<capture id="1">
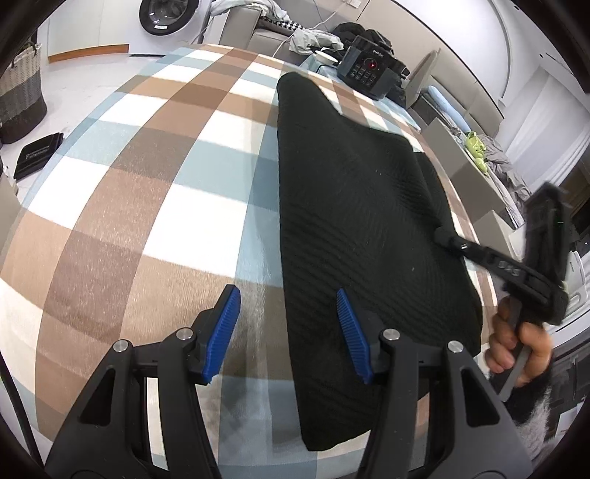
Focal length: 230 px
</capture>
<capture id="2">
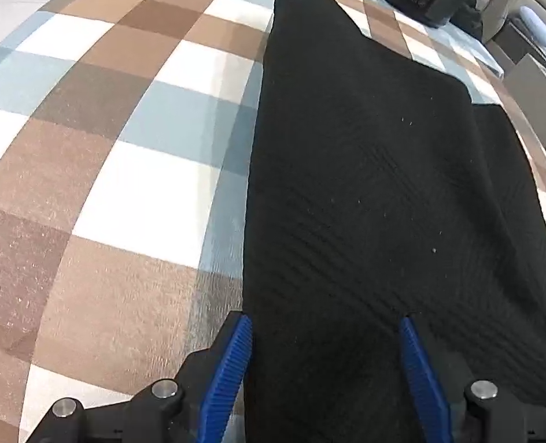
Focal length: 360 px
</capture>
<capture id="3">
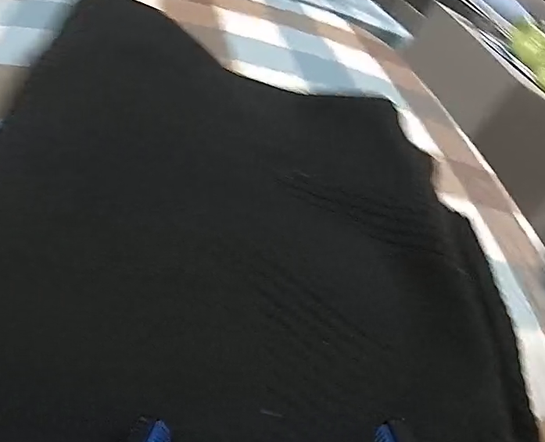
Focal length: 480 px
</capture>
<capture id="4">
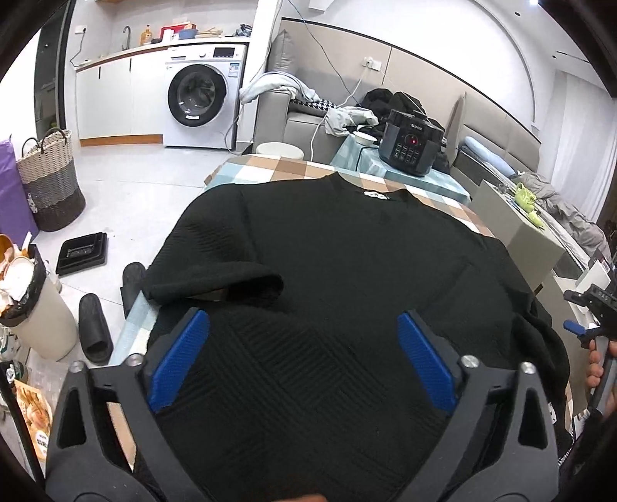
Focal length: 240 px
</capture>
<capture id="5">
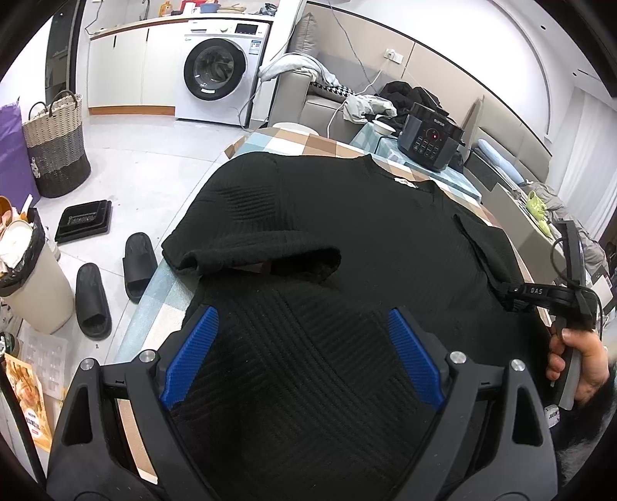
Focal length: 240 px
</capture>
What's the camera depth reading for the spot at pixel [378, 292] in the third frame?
21.4 centimetres
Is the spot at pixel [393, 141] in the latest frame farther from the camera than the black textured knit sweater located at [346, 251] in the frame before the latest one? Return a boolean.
true
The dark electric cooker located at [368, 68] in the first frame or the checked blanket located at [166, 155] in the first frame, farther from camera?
the dark electric cooker
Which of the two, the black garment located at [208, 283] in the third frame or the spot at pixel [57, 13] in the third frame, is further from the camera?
the spot at pixel [57, 13] in the third frame
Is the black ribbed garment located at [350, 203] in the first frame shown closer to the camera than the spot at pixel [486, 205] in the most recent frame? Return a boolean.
true
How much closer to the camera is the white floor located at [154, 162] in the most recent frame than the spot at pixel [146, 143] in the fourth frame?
59.1 centimetres
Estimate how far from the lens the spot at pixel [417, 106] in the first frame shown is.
229.0 centimetres
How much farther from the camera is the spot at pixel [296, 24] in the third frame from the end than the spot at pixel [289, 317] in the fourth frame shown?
33.1 centimetres
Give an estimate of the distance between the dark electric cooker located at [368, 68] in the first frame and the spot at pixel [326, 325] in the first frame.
107.6 centimetres
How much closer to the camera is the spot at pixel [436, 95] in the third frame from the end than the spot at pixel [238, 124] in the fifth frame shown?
77.1 centimetres
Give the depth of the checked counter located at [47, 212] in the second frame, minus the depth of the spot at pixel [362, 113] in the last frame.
-123.7 centimetres
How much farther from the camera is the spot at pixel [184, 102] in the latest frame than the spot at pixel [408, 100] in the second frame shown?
130.4 centimetres
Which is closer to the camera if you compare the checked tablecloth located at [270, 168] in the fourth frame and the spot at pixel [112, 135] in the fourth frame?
the checked tablecloth located at [270, 168] in the fourth frame
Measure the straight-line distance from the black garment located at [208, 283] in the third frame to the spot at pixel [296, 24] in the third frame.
46.7 centimetres
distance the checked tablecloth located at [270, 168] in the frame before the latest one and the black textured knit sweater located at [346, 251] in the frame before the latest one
31.4 centimetres
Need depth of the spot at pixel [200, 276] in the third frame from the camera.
19.0 centimetres
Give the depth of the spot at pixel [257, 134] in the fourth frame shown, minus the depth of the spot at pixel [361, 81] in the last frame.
-35.5 centimetres
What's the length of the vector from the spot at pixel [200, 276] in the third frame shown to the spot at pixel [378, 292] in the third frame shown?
8.0 centimetres
